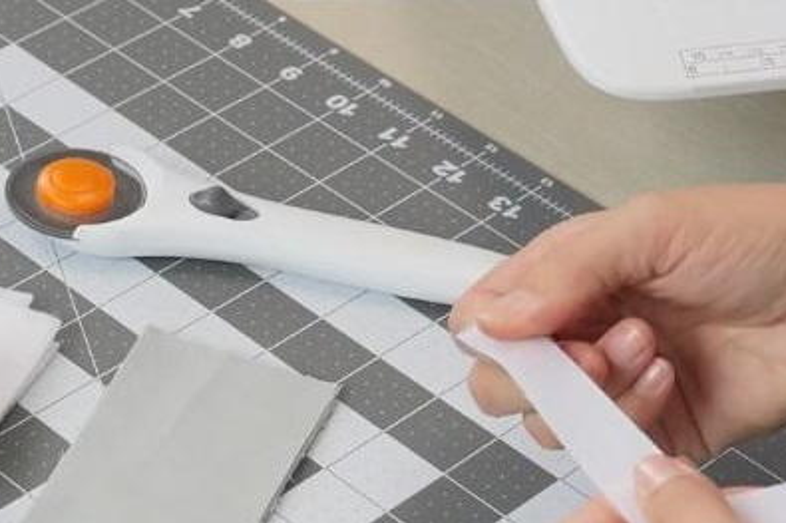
What is the depth value of the rotary cutter located at (x=227, y=227) (cm)? Return JSON. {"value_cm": 109.3}
